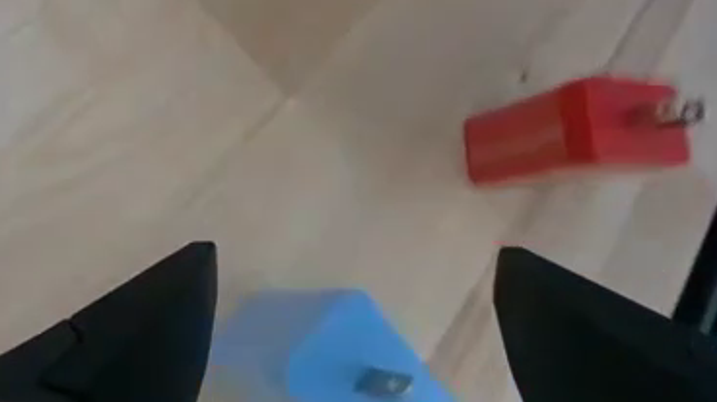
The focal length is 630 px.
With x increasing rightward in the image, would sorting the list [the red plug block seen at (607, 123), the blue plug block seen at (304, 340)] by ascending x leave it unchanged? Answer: no
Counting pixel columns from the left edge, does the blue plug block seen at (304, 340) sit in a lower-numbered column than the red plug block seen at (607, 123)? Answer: yes
